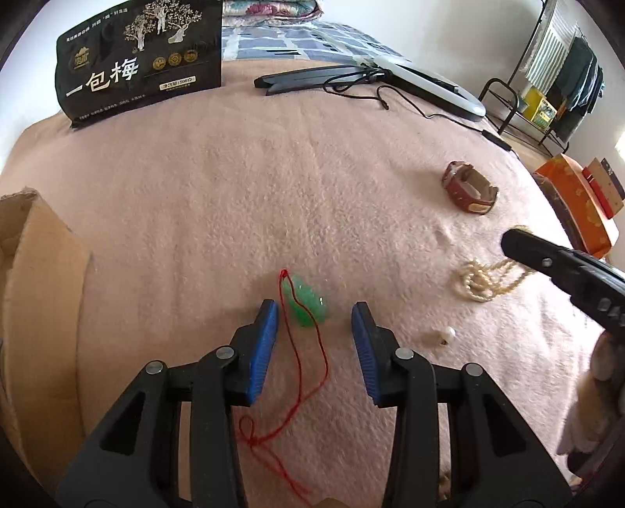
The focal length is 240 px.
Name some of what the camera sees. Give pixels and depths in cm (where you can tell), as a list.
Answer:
- green pendant (307,303): 12.2 cm
- necklace (484,279)
- small loose pearl (445,335): 11.9 cm
- red cord (301,375)
- cardboard box (35,274)
- black pouch (141,55)

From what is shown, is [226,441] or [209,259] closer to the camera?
[226,441]

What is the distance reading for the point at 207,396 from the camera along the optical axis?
0.055 meters

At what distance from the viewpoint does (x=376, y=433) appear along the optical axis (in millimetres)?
91

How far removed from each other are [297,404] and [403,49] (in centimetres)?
179.9

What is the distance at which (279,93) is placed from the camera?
0.782 feet

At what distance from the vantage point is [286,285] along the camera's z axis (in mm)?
126

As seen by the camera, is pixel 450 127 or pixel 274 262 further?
pixel 450 127

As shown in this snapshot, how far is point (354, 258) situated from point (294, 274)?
0.123 feet

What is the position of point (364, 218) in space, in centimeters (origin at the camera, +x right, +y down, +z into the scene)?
(3.4, -1.9, 15.8)

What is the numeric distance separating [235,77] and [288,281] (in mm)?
290

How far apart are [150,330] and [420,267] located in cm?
16.5

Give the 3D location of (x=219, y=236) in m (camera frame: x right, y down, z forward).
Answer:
(-0.055, -0.006, 0.134)

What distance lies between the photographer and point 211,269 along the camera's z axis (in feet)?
0.405

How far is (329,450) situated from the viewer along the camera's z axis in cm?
8.4

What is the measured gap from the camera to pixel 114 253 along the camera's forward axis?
0.379ft

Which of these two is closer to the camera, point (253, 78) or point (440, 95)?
point (253, 78)

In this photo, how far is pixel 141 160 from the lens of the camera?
0.518 ft
